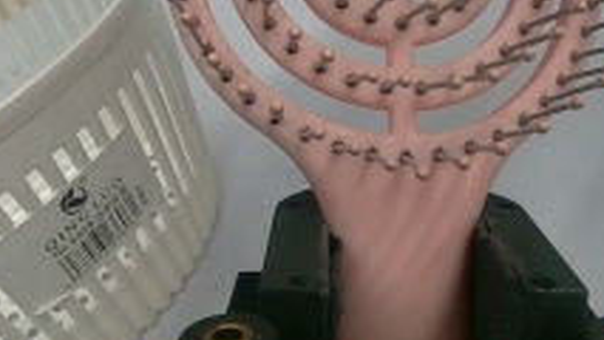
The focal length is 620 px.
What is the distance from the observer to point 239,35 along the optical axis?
0.344 meters

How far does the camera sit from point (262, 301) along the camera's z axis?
0.075 metres

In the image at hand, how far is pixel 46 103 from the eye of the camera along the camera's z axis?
0.145 meters

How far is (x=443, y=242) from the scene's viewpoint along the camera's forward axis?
0.086 metres

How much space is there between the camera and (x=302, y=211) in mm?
97

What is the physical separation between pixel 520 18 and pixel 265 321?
51 millimetres

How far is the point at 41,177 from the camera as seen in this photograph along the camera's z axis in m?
0.152

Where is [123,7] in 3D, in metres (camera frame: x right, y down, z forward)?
(-0.045, -0.041, 0.161)

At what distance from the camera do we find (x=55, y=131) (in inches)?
5.87

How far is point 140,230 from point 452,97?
128mm

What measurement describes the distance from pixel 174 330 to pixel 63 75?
102 mm

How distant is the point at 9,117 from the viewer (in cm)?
13.7

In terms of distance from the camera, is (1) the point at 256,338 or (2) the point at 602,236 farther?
(2) the point at 602,236

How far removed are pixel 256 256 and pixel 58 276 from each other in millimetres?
81

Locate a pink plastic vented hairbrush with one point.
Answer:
(406, 75)

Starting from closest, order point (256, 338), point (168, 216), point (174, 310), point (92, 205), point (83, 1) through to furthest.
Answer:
1. point (256, 338)
2. point (92, 205)
3. point (168, 216)
4. point (174, 310)
5. point (83, 1)

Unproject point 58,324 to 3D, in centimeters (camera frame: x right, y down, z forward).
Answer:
(-6.8, 4.3, 17.4)

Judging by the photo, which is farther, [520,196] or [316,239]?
[520,196]
